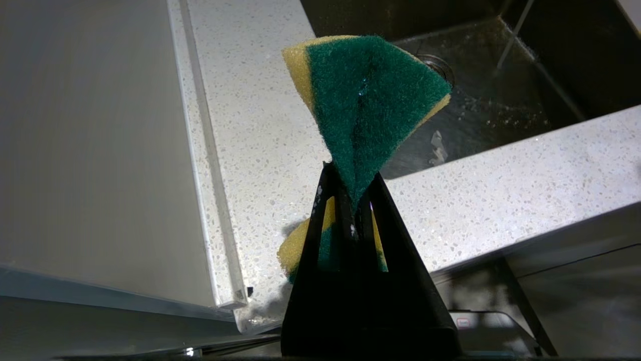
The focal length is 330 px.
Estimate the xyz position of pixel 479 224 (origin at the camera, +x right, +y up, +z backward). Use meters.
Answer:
(0.152, -0.038, -0.312)

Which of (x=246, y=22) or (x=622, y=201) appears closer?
(x=622, y=201)

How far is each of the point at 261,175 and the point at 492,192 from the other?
232 millimetres

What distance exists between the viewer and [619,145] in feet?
1.106

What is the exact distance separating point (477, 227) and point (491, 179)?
0.055m

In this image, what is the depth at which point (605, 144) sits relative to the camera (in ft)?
1.111

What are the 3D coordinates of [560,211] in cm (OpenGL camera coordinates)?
(23.0, -2.6, -31.2)

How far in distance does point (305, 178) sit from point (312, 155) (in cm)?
2.9

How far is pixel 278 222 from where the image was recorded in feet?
1.033

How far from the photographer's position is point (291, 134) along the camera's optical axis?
1.180 ft

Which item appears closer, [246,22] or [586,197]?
[586,197]

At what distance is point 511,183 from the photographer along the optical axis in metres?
0.327

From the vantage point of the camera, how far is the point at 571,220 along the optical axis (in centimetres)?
30.9

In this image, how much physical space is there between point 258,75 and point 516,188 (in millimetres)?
310

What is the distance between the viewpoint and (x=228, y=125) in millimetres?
362

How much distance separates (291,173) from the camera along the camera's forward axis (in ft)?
1.113

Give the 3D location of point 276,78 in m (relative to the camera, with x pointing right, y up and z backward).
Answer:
(-0.055, 0.128, -0.393)

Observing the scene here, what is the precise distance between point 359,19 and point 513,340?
0.785 meters

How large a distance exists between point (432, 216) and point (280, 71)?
0.805ft

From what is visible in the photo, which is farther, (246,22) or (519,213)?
(246,22)

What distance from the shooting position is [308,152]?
1.150 ft
